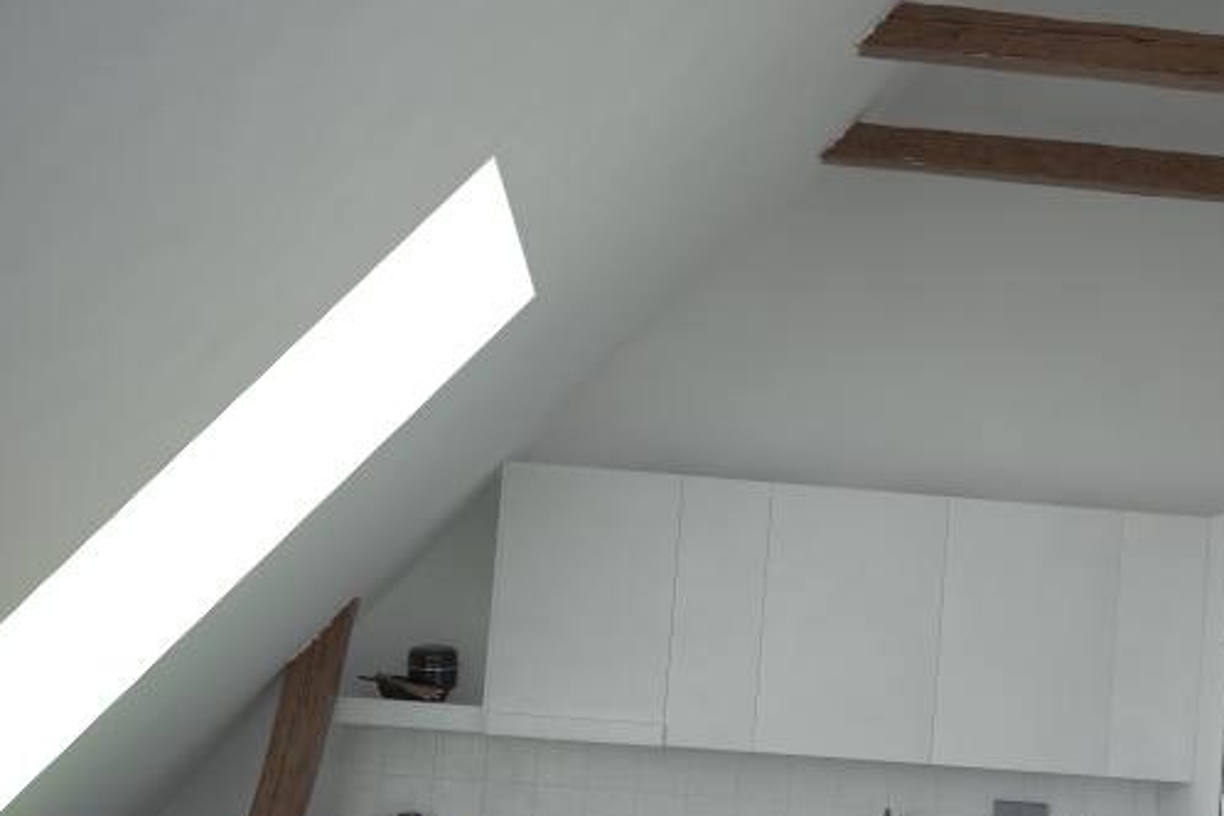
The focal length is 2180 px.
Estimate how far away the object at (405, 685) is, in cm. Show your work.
Opposite edges: (357, 676), (445, 696)
Actual size ≈ 30.8 cm
Apparent size = √((445 − 357)² + (696 − 676)²) = 90 px
Distance from the camera = focal length × actual size ÷ apparent size = 2180 × 30.8 ÷ 90 = 746.0 cm
